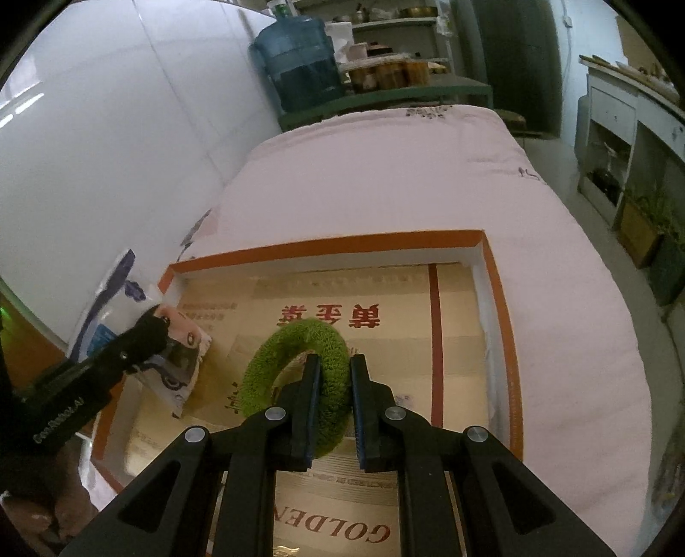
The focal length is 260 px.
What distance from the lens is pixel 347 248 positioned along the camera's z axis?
19.2cm

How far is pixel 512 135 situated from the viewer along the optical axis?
1.394 meters

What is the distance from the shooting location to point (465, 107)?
37.5 centimetres

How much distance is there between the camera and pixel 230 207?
37.1 centimetres

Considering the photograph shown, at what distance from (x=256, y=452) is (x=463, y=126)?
1.605ft

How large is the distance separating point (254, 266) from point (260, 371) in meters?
0.113

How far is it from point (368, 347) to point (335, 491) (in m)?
0.089

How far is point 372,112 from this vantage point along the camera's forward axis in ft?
1.396

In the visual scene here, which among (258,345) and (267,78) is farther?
(267,78)

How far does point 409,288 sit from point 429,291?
0.014 metres

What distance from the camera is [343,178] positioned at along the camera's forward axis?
0.319 m

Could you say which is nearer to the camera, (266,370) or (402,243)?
(266,370)

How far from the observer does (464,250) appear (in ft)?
0.560

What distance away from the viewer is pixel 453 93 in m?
0.662

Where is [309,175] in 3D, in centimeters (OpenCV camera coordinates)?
(-4.1, -16.9, 35.1)

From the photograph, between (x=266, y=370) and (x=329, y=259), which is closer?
(x=266, y=370)

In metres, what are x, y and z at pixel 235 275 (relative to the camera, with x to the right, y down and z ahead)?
(-0.097, -0.017, 0.237)
